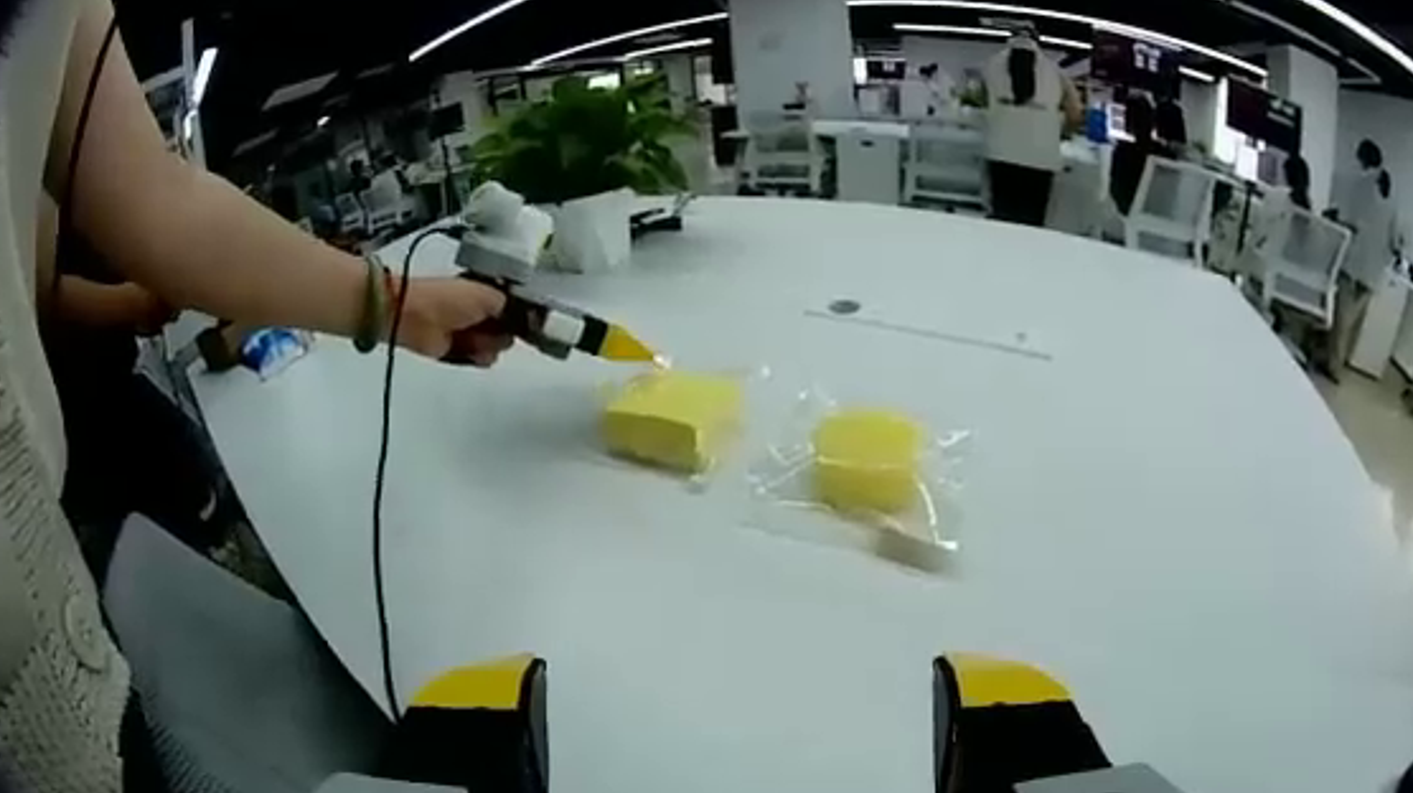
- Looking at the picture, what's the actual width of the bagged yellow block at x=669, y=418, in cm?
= 10.5
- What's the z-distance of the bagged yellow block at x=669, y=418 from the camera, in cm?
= 39.6
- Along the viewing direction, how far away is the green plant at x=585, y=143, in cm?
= 70.4
